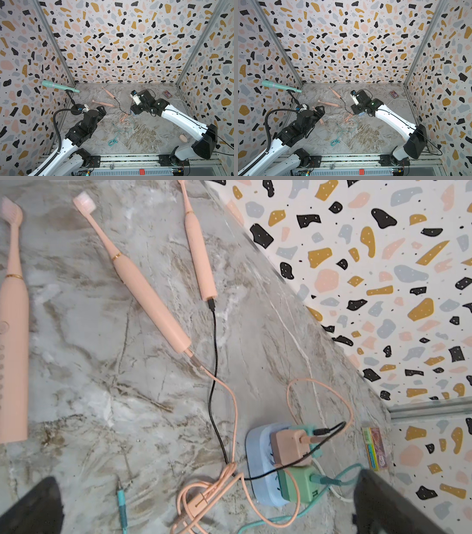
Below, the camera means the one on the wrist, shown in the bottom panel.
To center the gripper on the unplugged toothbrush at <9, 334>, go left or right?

left

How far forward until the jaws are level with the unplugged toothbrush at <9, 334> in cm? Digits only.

15.2

